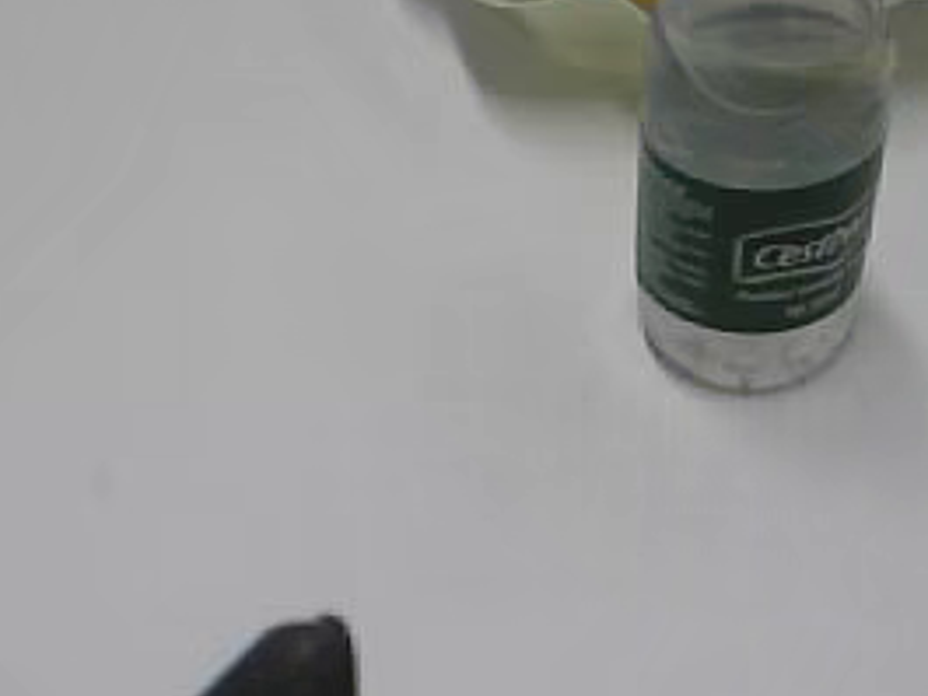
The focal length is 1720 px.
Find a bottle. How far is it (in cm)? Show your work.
Location: (765, 75)
Opposite edges: (648, 56), (889, 72)
Size in pixels = √((889 − 648)² + (72 − 56)²) = 242 px
Physical size ≈ 5.6 cm
Distance = focal length × physical size ÷ size in pixels = 1720 × 5.6 ÷ 242 = 39.8 cm
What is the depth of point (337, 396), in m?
0.453
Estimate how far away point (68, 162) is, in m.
0.512
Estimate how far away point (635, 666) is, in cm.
40.0
